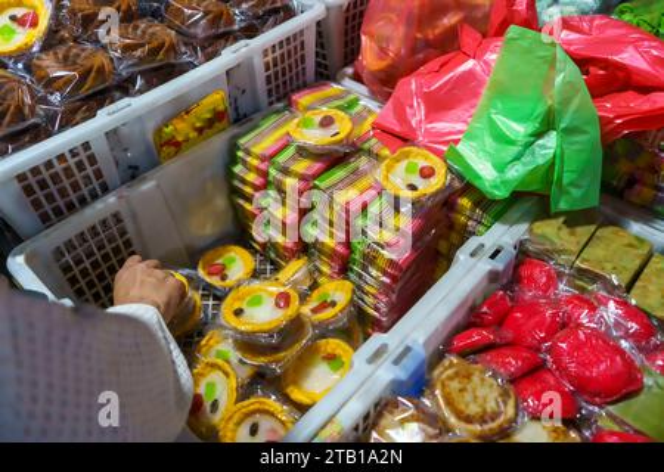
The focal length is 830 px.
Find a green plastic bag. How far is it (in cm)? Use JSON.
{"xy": [534, 127], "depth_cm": 88.2}
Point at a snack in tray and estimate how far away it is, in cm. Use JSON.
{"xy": [472, 400], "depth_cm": 76.3}
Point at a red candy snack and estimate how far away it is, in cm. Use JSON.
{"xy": [593, 365], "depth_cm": 78.0}
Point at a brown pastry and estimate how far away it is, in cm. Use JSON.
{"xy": [73, 70], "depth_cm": 91.5}
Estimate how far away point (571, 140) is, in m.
0.875
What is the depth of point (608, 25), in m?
0.943
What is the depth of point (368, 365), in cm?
77.2
